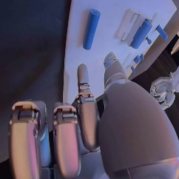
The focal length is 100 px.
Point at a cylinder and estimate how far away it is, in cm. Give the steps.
Pixel: (92, 29)
Opposite edges: (86, 50), (95, 10)
Span in pixels = sqrt((95 - 86)**2 + (50 - 10)**2) = 41 px
Physical span ~ 5.0 cm
Distance = focal length * physical span / span in pixels = 100 * 5.0 / 41 = 12.2 cm
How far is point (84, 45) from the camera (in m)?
0.144
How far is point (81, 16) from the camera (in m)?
0.115
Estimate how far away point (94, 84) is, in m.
0.310
